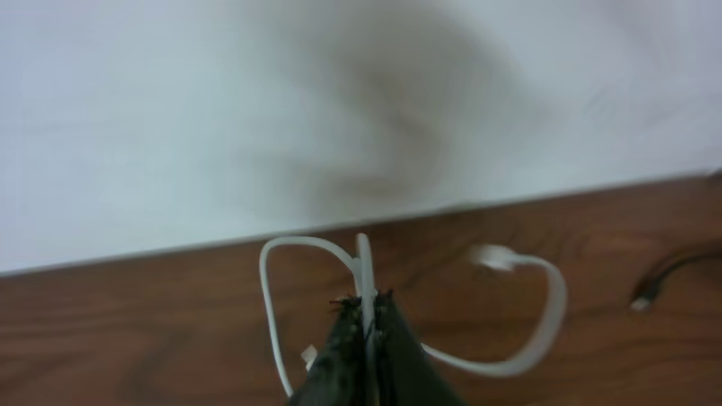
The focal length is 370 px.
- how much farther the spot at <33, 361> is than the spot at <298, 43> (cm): 9.0
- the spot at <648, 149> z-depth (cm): 30.0
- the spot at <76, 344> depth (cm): 25.2
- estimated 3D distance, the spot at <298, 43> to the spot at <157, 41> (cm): 5.5
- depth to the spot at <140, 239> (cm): 26.0
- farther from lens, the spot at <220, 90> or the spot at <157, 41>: spot at <220, 90>
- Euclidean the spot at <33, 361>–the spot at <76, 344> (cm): 2.6
